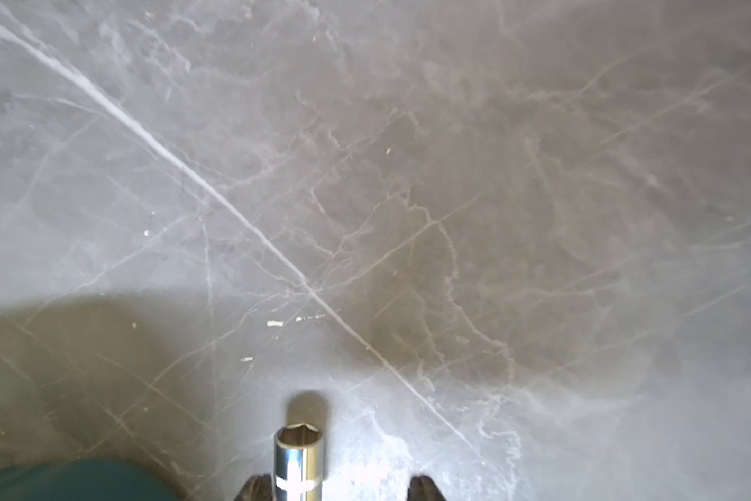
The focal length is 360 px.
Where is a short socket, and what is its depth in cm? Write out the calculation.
Location: (299, 456)
Edge pixels: (274, 472), (323, 472)
Size in the image = 323 - 274 = 49 px
Real size ≈ 1.9 cm
Depth = focal length * real size / size in the image = 360 * 1.9 / 49 = 14.0 cm
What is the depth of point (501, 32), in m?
0.118
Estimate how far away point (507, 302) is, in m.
0.125
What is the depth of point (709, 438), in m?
0.121
